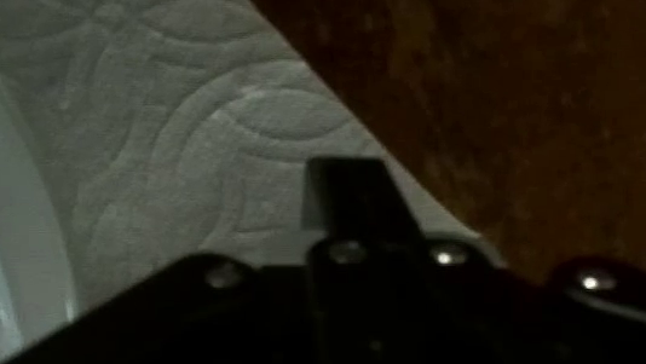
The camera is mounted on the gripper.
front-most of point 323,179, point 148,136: Point 323,179
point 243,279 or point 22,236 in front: Point 243,279
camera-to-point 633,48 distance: 20 centimetres
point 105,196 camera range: 19 centimetres
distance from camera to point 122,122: 19 centimetres
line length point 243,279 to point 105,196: 8 centimetres
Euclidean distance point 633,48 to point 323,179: 8 centimetres
